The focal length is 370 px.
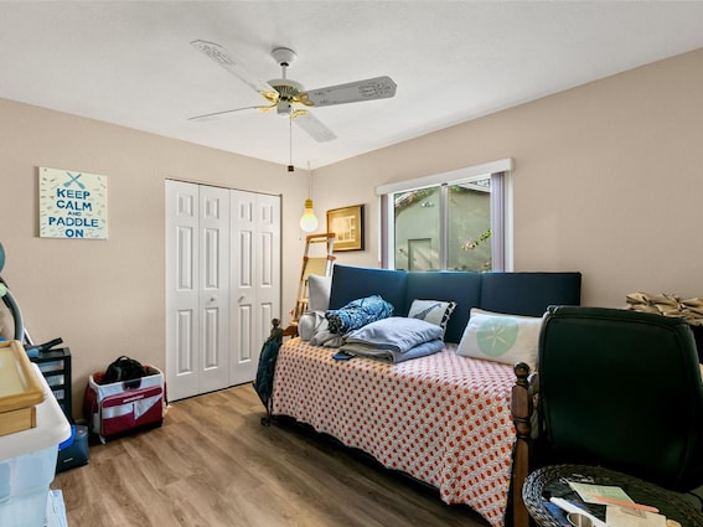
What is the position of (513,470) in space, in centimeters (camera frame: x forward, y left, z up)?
(163, -72, -91)

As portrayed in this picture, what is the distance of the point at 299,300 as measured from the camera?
3928mm

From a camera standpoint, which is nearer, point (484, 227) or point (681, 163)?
point (681, 163)

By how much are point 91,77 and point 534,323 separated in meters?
3.12

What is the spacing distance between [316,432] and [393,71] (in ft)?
8.00

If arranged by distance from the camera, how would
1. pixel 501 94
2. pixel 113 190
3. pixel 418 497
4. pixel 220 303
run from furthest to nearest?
1. pixel 220 303
2. pixel 113 190
3. pixel 501 94
4. pixel 418 497

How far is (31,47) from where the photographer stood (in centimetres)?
203

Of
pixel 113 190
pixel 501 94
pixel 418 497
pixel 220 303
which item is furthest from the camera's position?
pixel 220 303

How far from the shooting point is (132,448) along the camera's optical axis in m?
2.62

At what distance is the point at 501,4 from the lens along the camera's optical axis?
5.56 ft

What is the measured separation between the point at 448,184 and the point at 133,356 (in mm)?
3119

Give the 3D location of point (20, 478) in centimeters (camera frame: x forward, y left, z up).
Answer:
(52, 46, -30)

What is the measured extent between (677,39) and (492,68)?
921 mm

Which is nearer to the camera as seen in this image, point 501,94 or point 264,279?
point 501,94

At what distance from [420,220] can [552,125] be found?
4.47ft

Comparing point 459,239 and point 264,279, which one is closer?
point 459,239

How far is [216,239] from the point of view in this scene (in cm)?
377

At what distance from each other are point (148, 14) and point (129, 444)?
2694 mm

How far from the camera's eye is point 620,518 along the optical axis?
40.5 inches

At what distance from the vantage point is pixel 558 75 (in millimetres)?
2323

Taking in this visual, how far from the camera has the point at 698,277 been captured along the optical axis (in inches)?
79.7

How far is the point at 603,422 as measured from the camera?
4.20 ft

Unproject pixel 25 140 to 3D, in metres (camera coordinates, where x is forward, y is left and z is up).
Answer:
(2.71, 2.33, 0.88)
